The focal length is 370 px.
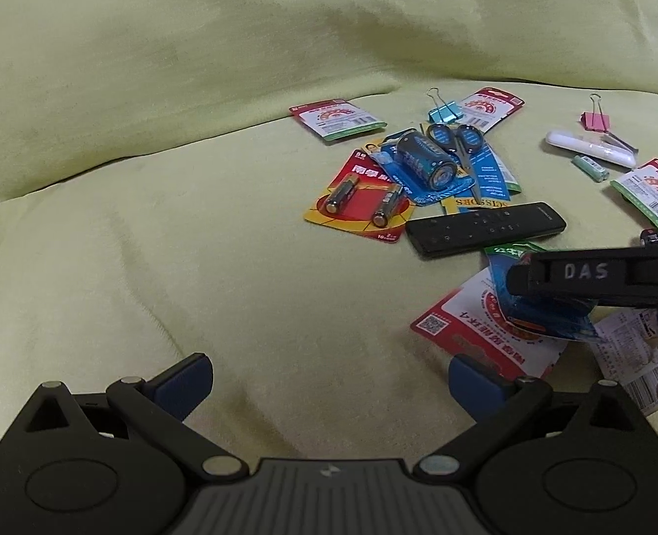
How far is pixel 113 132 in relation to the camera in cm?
41.3

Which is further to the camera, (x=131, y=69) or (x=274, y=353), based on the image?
(x=131, y=69)

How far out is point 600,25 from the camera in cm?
37.1

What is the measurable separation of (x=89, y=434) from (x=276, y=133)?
1.324 feet

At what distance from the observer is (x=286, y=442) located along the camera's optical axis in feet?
0.588

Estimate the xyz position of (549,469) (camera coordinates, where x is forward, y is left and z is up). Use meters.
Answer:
(0.051, -0.040, -0.037)

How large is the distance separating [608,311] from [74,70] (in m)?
0.613

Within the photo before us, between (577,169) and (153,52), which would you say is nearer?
(577,169)

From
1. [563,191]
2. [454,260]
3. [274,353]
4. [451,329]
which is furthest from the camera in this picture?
[563,191]

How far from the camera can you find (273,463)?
6.1 centimetres

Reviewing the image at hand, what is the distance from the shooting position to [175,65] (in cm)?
37.8

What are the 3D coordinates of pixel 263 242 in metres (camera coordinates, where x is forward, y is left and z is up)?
(0.285, 0.051, 0.019)

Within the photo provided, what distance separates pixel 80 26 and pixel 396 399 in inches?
20.70

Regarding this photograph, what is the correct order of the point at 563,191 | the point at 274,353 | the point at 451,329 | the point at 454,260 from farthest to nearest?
the point at 563,191, the point at 454,260, the point at 274,353, the point at 451,329

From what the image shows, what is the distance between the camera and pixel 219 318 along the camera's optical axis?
24.0 cm

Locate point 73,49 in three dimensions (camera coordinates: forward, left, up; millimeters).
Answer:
(326, 326, 279)

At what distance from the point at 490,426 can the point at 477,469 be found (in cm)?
1.4

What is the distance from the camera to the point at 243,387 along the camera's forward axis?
0.668 feet

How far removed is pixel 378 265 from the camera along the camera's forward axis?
25.5cm

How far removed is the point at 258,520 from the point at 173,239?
29.2 cm

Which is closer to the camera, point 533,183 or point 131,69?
point 533,183

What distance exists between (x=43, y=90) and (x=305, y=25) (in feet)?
1.195

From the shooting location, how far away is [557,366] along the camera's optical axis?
7.50 inches
